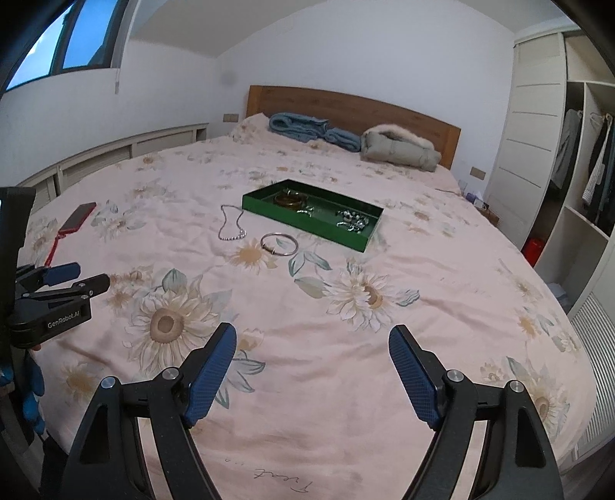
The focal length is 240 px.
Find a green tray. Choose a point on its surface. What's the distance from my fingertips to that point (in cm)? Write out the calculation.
Where the fingertips would meet: at (315, 327), depth: about 12.9 cm
Green tray: at (325, 202), depth: about 65.4 cm
Ahead = object depth - fingertip depth = 65.4 - 12.9 = 52.5 cm
Right of the fingertips: about 3.4 cm
Down from the fingertips: about -20.6 cm
Distance = sqrt(ahead^2 + right^2 + down^2) = sqrt(52.5^2 + 3.4^2 + (-20.6)^2) = 56.5 cm
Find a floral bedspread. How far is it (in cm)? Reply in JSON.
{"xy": [312, 414], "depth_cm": 20.0}
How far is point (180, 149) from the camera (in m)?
1.006
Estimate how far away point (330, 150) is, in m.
1.507
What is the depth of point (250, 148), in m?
1.247
